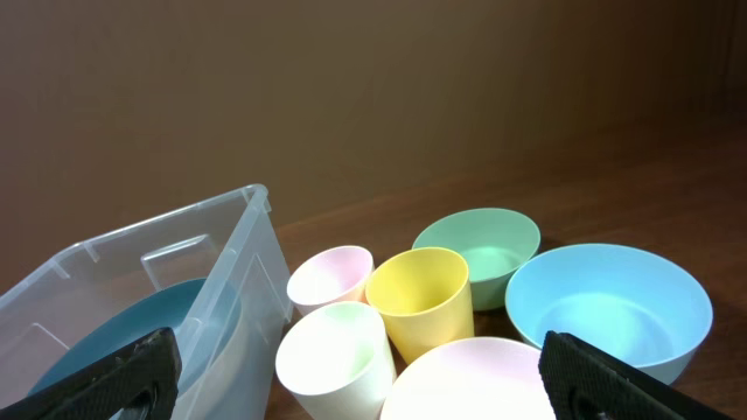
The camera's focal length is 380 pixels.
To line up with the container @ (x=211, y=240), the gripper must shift left.
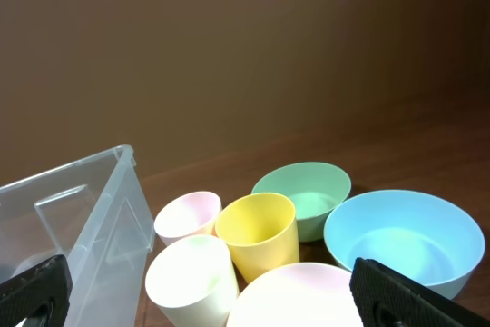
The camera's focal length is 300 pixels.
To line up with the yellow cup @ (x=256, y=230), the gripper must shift right.
